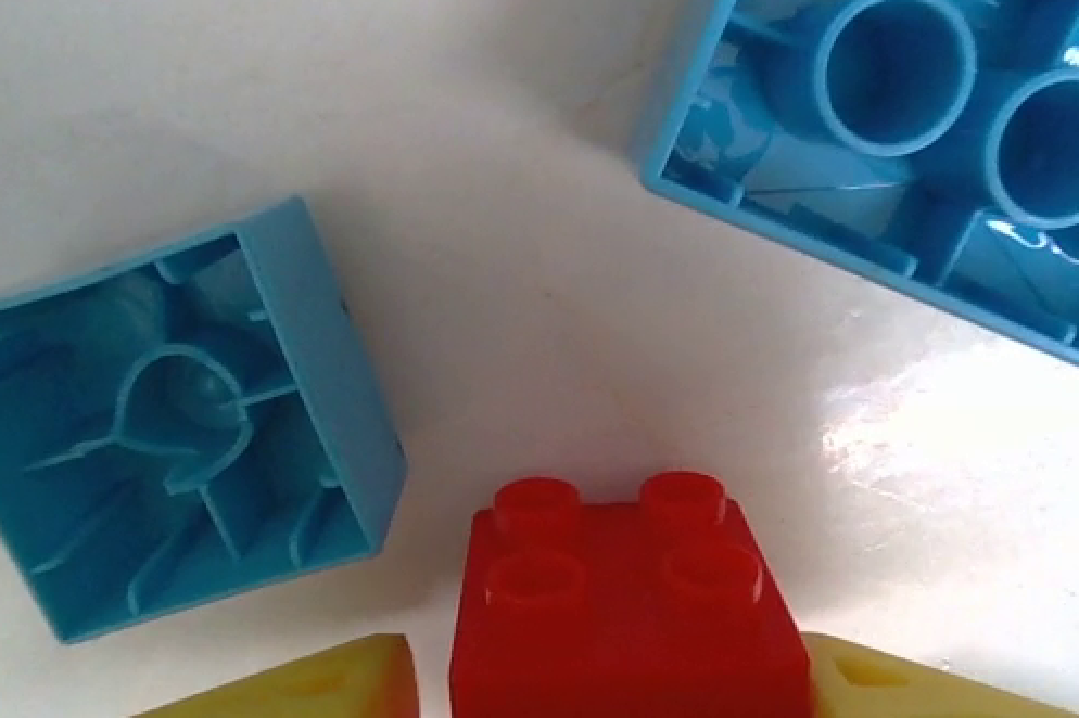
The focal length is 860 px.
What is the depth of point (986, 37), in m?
0.08
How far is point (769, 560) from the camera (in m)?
0.10
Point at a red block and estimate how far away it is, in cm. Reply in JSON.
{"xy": [630, 675], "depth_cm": 7.2}
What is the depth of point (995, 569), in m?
0.11
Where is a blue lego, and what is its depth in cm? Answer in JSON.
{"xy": [163, 421], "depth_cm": 8.5}
